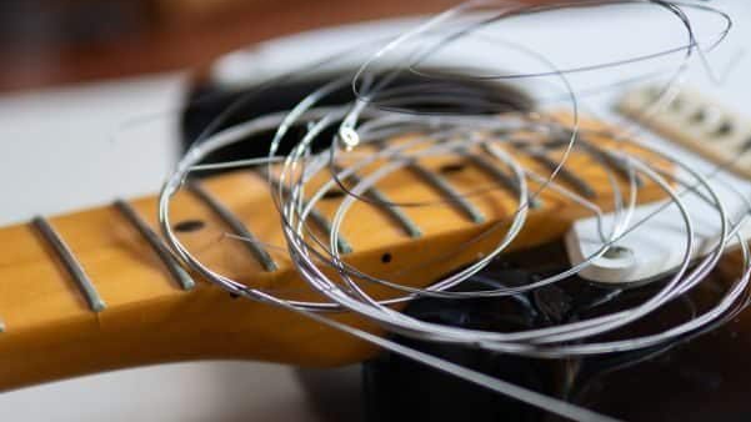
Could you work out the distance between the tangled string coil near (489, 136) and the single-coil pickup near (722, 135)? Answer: 7.2 cm
